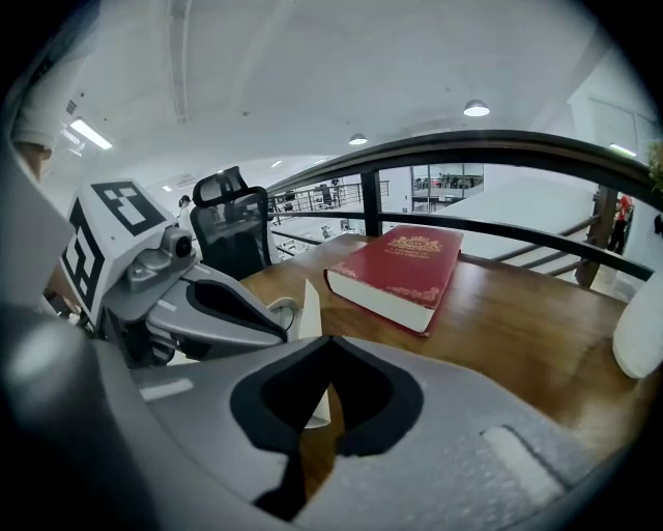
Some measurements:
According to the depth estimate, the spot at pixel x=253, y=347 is nine centimetres from the camera.
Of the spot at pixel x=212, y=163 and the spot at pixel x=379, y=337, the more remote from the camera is the spot at pixel x=212, y=163.
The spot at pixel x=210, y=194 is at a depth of seventy centimetres.
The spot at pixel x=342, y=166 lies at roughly fifty-three centimetres from the camera.
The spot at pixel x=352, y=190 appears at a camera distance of five hundred forty-three centimetres.
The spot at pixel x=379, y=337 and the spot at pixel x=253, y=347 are fourteen centimetres apart.
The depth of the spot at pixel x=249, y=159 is three hundred fifty-eight centimetres.
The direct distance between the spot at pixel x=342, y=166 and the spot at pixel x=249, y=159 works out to four hundred fifty-seven centimetres.
